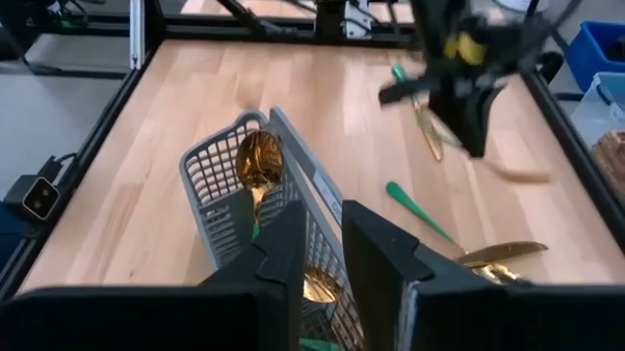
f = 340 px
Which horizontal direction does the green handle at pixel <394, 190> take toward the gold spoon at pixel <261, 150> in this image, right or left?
left
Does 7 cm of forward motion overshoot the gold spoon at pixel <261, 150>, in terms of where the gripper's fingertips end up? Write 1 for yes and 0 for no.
0
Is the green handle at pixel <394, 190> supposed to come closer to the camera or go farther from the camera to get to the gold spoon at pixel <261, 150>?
closer
